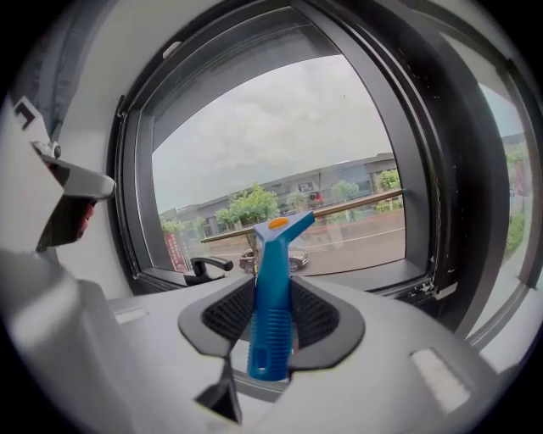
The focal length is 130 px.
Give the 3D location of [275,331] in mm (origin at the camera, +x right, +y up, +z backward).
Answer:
(1, -94, -81)

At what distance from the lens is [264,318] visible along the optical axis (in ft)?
0.284

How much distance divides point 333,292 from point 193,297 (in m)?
0.078

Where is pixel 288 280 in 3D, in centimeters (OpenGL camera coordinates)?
(1.1, -5.5, -9.8)

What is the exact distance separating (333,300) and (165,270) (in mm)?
514

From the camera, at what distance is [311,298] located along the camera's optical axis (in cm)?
7.0

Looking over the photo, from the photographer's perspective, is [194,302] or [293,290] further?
[293,290]

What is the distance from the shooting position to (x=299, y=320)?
0.261ft

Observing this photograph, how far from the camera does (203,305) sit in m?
0.051

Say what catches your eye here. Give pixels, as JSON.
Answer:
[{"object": "red signboard", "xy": [175, 251]}]

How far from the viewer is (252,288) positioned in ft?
0.309

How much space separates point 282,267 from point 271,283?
0.63 inches

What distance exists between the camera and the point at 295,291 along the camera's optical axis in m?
0.089

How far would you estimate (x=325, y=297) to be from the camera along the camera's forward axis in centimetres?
6.2

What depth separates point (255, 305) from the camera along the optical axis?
0.307 feet

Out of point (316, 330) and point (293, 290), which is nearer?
point (316, 330)

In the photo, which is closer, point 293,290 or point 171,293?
point 171,293

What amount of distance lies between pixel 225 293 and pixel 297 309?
0.057 meters
